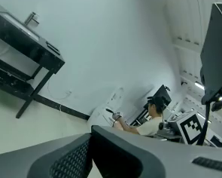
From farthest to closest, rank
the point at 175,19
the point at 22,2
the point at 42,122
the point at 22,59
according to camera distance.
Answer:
the point at 175,19 → the point at 42,122 → the point at 22,59 → the point at 22,2

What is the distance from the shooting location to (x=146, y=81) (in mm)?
2755

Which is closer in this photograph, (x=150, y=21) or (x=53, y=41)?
(x=53, y=41)

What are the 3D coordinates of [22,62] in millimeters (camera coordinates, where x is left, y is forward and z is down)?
(1051, 1092, -300)

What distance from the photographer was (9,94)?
1105mm

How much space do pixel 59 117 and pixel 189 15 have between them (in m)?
2.94

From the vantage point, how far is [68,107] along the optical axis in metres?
1.90

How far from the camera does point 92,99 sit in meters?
2.11

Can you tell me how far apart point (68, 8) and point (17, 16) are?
584 millimetres

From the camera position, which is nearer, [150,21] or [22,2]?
[22,2]

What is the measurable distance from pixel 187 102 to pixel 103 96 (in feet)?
17.21

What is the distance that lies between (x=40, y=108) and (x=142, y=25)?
2.13 metres

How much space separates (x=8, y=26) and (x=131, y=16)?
163.7cm

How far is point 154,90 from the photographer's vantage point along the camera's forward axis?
3253 millimetres

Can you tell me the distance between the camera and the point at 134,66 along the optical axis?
7.295 feet

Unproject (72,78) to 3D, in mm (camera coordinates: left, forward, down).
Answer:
(568, 1619, -157)

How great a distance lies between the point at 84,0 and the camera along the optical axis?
110.7 centimetres

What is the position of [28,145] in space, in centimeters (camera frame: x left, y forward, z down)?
(76.4, 89.2, 57.6)

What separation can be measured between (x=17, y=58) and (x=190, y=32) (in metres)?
3.15

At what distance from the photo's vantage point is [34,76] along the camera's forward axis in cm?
125.5

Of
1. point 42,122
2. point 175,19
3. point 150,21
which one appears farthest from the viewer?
point 175,19

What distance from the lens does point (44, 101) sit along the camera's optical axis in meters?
1.57

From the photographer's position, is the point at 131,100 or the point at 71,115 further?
the point at 131,100
